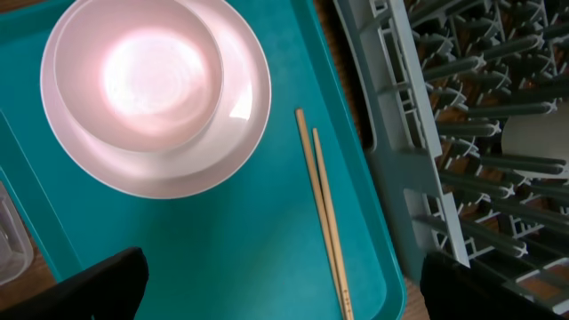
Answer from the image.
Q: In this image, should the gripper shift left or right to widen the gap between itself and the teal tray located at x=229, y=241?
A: Right.
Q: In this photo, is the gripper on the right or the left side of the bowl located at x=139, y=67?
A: Right.
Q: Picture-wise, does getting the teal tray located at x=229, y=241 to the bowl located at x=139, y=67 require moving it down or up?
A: Up.
